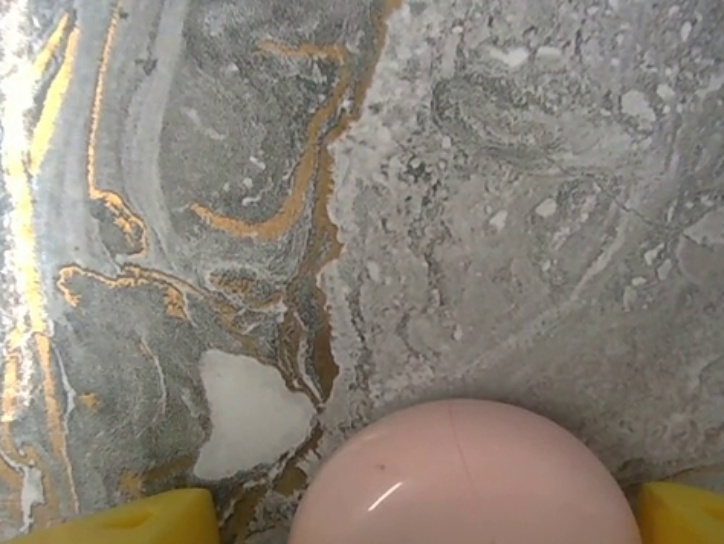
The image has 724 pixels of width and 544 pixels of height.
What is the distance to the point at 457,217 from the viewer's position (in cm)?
8.3

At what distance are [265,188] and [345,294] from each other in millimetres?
19

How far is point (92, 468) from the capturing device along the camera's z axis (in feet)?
0.314

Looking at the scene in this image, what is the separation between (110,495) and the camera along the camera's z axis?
3.81 inches

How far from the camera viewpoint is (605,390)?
89mm

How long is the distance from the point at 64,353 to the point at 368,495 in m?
0.051

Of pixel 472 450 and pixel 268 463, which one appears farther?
pixel 268 463

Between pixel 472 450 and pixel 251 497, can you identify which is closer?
pixel 472 450

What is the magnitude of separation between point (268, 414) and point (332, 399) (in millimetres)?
10

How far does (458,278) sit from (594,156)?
0.025m

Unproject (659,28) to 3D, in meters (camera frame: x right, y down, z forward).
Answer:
(0.039, -0.032, 0.076)

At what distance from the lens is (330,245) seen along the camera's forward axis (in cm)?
8.5

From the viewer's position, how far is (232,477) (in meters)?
0.095

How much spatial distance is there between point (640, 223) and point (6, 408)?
0.322ft

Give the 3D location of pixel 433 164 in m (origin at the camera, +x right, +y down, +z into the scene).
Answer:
(0.010, -0.015, 0.082)

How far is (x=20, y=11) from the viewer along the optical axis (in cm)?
7.9

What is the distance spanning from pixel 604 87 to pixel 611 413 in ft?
0.160

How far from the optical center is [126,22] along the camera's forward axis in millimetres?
79

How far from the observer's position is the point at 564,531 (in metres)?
0.069

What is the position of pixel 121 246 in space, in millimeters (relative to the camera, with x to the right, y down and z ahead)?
(-34, -4, 86)
